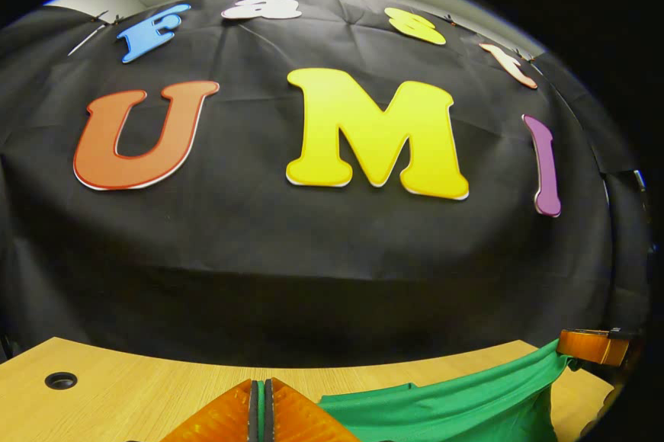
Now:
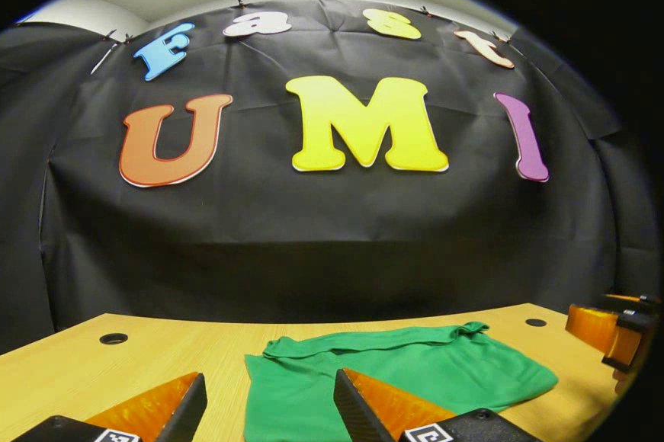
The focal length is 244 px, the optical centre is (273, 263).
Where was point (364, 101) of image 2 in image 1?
[382, 105]
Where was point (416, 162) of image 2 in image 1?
[434, 186]
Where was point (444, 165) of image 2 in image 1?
[464, 192]
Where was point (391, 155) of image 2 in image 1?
[407, 175]
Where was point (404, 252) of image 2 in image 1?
[407, 293]
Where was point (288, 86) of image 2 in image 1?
[290, 77]
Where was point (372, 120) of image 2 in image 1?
[389, 128]
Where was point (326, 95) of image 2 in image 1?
[336, 93]
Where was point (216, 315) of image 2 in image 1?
[181, 351]
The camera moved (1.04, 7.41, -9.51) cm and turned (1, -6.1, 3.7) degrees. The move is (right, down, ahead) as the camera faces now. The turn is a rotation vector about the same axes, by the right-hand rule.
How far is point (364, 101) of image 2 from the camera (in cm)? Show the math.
Same point in image 1: (382, 105)
Lens distortion: too large to triangulate
Depth ≈ 41.9 cm
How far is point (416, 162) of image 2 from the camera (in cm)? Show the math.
Same point in image 1: (434, 186)
Lens distortion: too large to triangulate
Depth ≈ 41.6 cm
